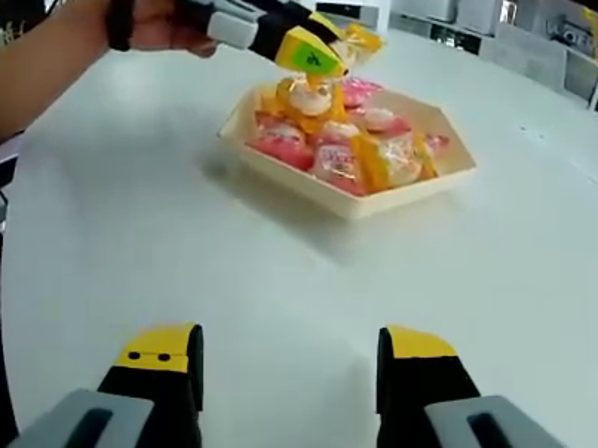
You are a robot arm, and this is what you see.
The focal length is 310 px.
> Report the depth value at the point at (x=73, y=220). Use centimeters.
Roughly 18.2cm.
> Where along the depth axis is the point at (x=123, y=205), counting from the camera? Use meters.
About 0.198m.
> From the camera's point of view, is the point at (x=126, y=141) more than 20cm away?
yes
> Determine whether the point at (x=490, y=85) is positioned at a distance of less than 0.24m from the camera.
no
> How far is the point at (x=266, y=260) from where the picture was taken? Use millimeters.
About 178mm from the camera.
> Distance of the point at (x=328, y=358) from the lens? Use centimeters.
About 13.7cm.
